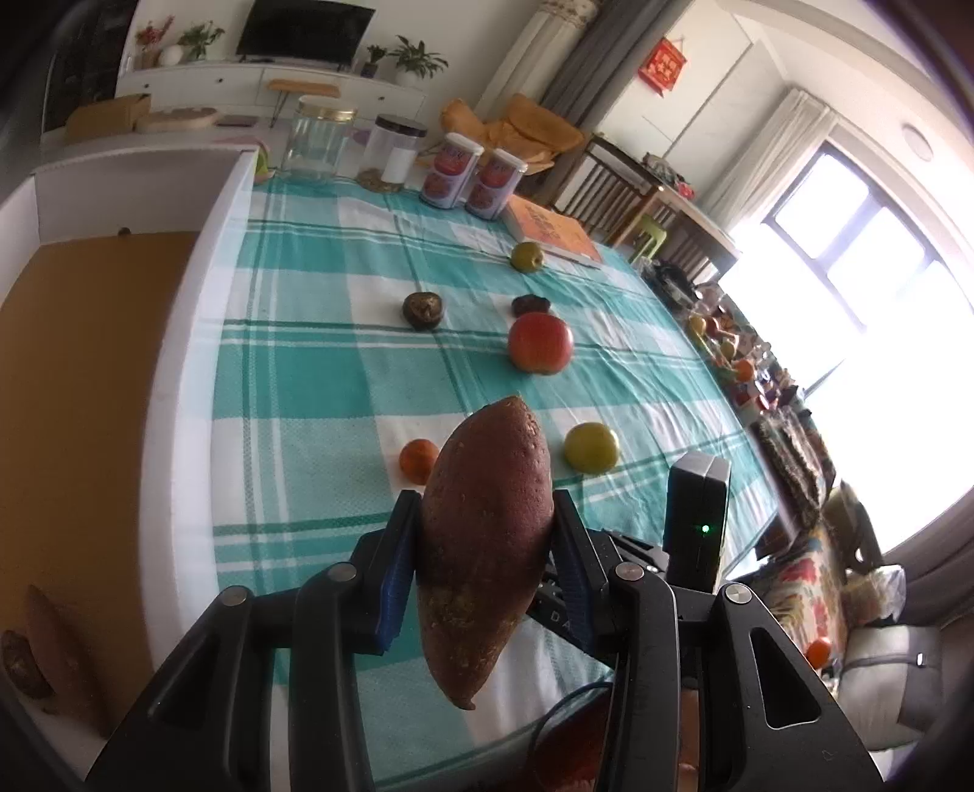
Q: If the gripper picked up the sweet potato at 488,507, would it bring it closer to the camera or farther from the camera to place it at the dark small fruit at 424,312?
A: farther
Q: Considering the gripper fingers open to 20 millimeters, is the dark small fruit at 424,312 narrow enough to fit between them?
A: no
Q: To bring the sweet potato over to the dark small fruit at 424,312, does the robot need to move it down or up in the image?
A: up
